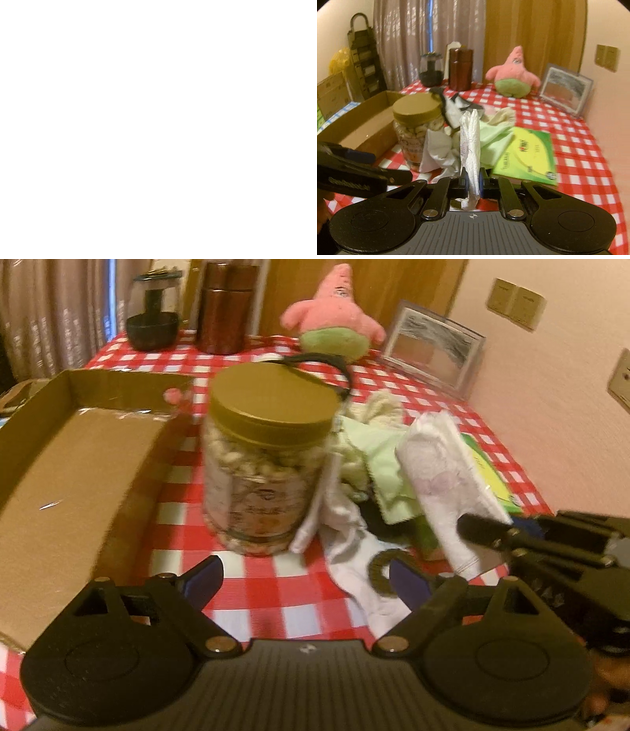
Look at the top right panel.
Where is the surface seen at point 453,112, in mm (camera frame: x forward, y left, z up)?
(303, 40, 46)

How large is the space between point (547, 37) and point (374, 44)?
2351 millimetres

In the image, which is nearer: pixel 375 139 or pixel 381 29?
pixel 375 139

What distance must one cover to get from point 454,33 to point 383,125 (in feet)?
4.541

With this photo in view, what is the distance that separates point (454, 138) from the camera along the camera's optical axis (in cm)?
29.3

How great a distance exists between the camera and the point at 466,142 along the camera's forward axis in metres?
0.159

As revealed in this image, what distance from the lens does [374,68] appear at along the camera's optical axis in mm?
1744

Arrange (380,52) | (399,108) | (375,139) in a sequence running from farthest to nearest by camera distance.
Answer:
(380,52) → (375,139) → (399,108)

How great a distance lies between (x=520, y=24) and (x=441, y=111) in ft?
1.983

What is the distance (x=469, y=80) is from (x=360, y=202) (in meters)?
0.646

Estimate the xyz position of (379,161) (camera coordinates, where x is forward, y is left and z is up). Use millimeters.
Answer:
(293, 223, -63)

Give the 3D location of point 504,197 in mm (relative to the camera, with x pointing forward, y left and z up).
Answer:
(74, -17, -34)

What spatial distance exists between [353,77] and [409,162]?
80.15 inches

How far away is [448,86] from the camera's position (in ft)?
2.238

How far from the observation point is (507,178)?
0.606ft

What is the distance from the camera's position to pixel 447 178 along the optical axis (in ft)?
0.332

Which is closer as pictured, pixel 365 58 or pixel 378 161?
pixel 378 161

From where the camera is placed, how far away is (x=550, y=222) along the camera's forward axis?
0.165ft

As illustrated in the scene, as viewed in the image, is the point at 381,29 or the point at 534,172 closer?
the point at 534,172

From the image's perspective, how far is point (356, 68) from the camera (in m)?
1.381

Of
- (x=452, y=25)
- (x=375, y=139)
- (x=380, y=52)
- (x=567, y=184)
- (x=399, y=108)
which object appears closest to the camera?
(x=399, y=108)

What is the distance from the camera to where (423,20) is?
1236 mm

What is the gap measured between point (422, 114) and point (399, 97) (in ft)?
1.042
